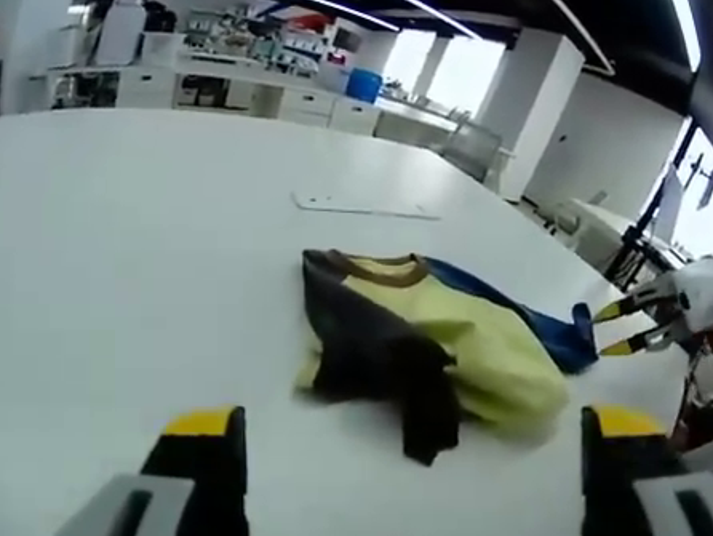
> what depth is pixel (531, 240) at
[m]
0.753 m
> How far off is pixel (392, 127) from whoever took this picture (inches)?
116.7 in
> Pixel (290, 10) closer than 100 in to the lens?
no
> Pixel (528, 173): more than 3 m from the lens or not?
yes
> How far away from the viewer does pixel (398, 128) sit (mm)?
2996 mm
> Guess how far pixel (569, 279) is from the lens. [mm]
619 mm
